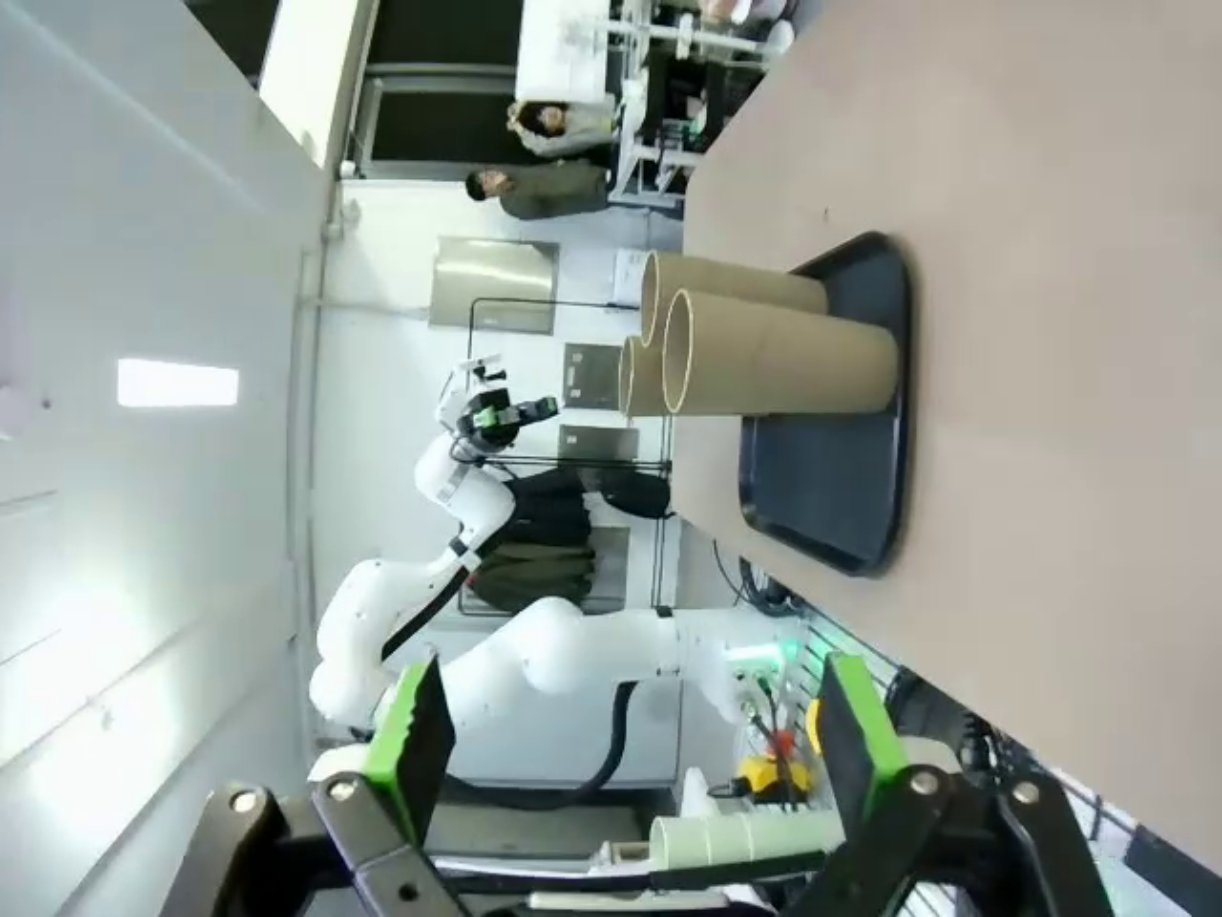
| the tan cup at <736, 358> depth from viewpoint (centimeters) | 43.5 |
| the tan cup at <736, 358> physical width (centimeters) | 7.3 |
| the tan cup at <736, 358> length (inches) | 6.8 |
